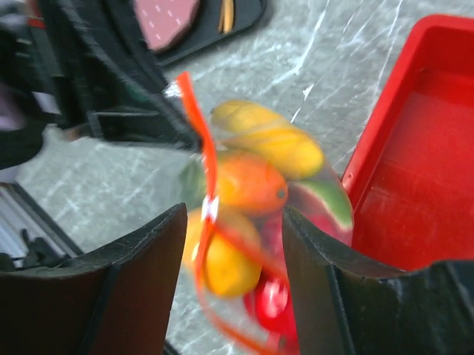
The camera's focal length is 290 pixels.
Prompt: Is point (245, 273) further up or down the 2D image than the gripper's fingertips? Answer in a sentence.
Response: Point (245, 273) is further down in the 2D image.

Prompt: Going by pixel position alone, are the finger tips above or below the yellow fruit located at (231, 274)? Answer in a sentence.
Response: In the picture, the finger tips are above the yellow fruit located at (231, 274).

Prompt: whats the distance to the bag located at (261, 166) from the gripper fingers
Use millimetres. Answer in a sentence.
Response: Right now, the bag is 92 mm from the gripper tips.

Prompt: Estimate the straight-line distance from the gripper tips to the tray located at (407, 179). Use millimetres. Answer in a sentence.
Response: Measured at the fingertips, my distance to the tray located at (407, 179) is 277 mm.

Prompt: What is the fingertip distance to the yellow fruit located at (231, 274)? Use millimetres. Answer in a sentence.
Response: Right now, the yellow fruit located at (231, 274) is 55 mm from the gripper tips.

